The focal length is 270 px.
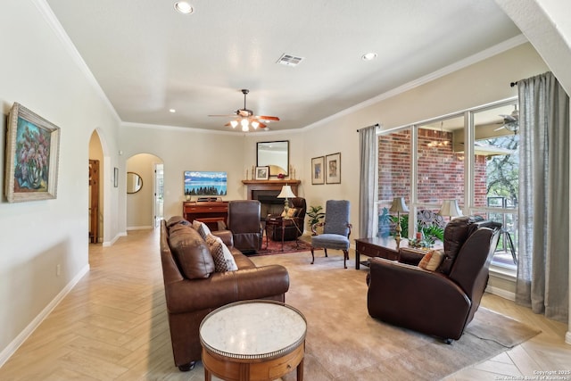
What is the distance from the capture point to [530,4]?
1866 millimetres

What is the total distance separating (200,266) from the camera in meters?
1.94

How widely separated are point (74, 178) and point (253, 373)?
3563 millimetres

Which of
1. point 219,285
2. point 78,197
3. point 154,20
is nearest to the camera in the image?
point 219,285

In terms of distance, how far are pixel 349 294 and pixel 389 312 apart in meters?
0.79

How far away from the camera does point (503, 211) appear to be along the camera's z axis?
3.28 metres

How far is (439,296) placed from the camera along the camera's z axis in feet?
7.30

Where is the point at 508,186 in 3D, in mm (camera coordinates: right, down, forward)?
(2682, -43, 3297)

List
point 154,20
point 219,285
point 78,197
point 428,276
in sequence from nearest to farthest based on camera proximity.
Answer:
point 219,285, point 428,276, point 154,20, point 78,197

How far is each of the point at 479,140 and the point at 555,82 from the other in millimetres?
1034

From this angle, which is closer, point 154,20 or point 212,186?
point 154,20

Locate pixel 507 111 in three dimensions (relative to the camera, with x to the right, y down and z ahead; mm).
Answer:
(2679, -949, 3307)

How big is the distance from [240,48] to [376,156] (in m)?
3.09

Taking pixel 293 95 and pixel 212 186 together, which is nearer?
pixel 293 95

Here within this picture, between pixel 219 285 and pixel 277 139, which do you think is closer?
pixel 219 285

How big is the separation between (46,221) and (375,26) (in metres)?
3.85

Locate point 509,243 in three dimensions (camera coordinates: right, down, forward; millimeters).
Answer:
(2665, 625, 3250)

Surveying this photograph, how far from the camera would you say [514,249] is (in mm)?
3189

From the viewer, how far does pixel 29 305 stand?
2.38 meters

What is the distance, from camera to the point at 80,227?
12.6ft

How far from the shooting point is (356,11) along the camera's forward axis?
2551 mm

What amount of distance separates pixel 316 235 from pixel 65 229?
3.55 m

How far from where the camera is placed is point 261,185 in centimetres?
791
